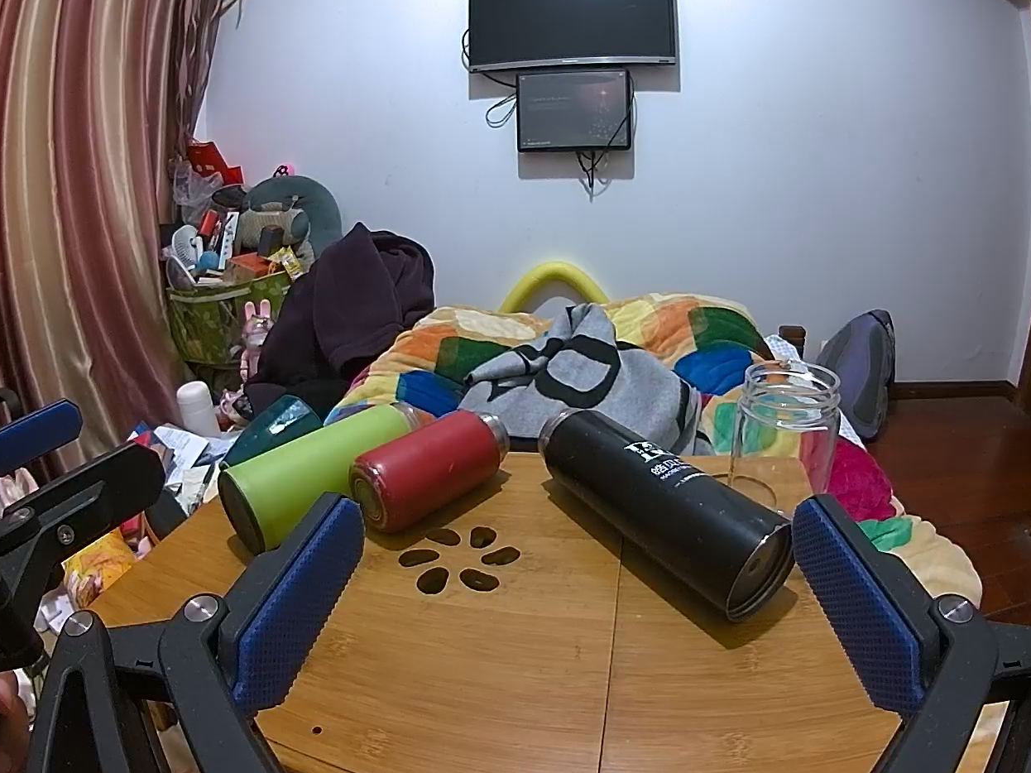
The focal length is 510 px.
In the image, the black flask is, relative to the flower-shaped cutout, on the right.
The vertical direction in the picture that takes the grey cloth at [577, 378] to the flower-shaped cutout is down.
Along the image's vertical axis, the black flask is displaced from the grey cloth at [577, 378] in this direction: down.
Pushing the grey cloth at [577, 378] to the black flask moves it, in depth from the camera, closer
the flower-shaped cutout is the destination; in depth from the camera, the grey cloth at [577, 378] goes closer
